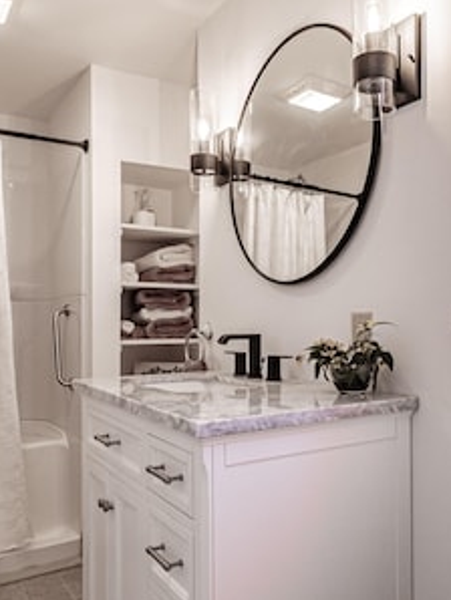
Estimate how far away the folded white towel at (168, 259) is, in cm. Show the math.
Edges: (136, 259), (195, 254)
Physical size ≈ 28.8 cm
Apparent size = √((195 - 136)² + (259 - 254)²) = 59 px
Focal length ≈ 550 px
Depth = focal length · physical size / apparent size = 550 · 28.8 / 59 = 268.5 cm
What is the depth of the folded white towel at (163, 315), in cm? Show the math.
Edges: (134, 315), (192, 314)
Physical size ≈ 29.1 cm
Apparent size = √((192 - 134)² + (315 - 314)²) = 58 px
Depth = focal length · physical size / apparent size = 550 · 29.1 / 58 = 275.9 cm
